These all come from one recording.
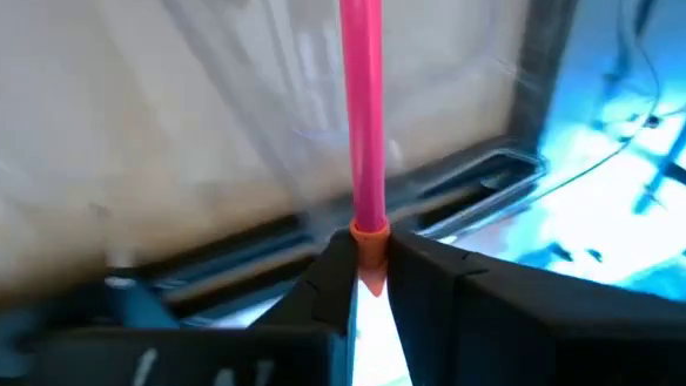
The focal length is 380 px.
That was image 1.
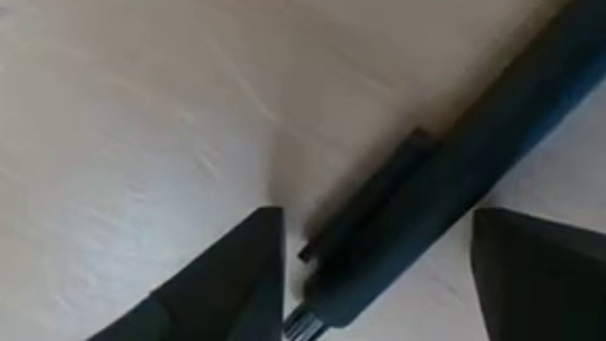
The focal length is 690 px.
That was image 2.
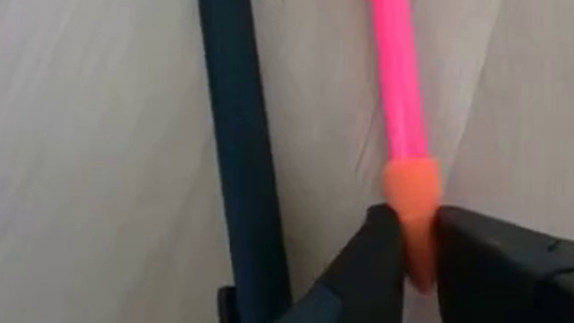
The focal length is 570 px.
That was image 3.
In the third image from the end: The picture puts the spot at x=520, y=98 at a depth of 0.291 m.
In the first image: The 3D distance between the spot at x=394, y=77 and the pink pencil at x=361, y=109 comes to 0.175 m.
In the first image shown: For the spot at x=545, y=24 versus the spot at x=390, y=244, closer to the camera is the spot at x=390, y=244.
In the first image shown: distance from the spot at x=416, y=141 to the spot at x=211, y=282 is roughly 0.186 m
